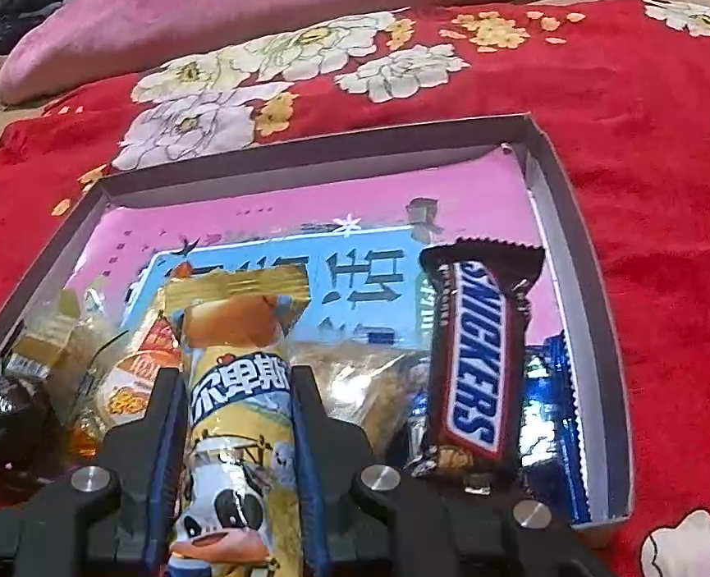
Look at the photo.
From the camera's viewpoint, is the yellow lolly pack at pixel x=235, y=466 closer in than the surface at x=214, y=307? -> yes
The surface at x=416, y=384 vs the surface at x=274, y=535: is the first one nearer the camera? -> no
I'd like to know the distance between the surface at x=214, y=307 and the surface at x=191, y=447. (Unit: centimeters) -> about 4.0cm
camera to the surface at x=89, y=74 longer than camera to the surface at x=191, y=447? -> yes
Depth to the surface at x=566, y=237, please. (Unit: centimeters) -> about 22.4cm
Measure the surface at x=89, y=74 to the yellow lolly pack at pixel x=235, y=466, straight line. (Unit: centimeters) -> about 72.7cm
